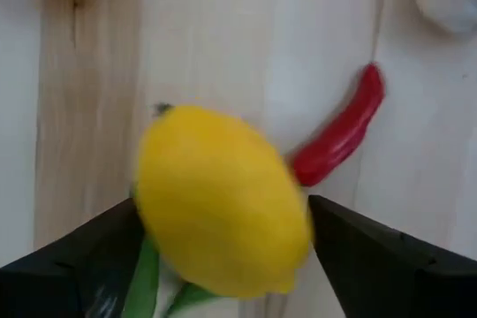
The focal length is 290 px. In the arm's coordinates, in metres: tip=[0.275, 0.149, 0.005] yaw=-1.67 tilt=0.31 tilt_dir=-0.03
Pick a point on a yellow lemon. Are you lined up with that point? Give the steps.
Yellow lemon: pixel (219, 199)
Spot straight below the gripper: (227, 209)
Gap right in the picture ≈ -0.004 m
Gap up in the picture ≈ 0.011 m
Picture right, in the arm's axes = (cos(yaw), sin(yaw)) = (cos(-1.67), sin(-1.67)) = (-0.099, -0.995)
Picture up, in the arm's axes = (-sin(yaw), cos(yaw)) = (0.995, -0.099)
Move = gap right × picture right + gap up × picture up = -0.004 × (-0.099, -0.995) + 0.011 × (0.995, -0.099) = (0.011, 0.003) m
Goal = tip + move = (0.275, 0.149) + (0.011, 0.003) = (0.286, 0.152) m
Distance to move = √(0.011² + 0.003²) = 0.011 m
Lined up (within 0.02 m)? 0.011 < 0.02, so yes
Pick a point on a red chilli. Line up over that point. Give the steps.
Red chilli: pixel (337, 141)
Spot straight below the gripper: (227, 209)
Gap right in the picture ≈ 0.042 m
Gap up in the picture ≈ 0.025 m
Picture right, in the arm's axes = (cos(yaw), sin(yaw)) = (cos(-1.67), sin(-1.67)) = (-0.099, -0.995)
Picture up, in the arm's axes = (-sin(yaw), cos(yaw)) = (0.995, -0.099)
Move = gap right × picture right + gap up × picture up = 0.042 × (-0.099, -0.995) + 0.025 × (0.995, -0.099) = (0.021, -0.044) m
Goal = tip + move = (0.275, 0.149) + (0.021, -0.044) = (0.296, 0.105) m
Distance to move = √(0.021² + (-0.044)²) = 0.049 m
Lined up already (within 0.02 m)? 0.049 ≥ 0.02, so no
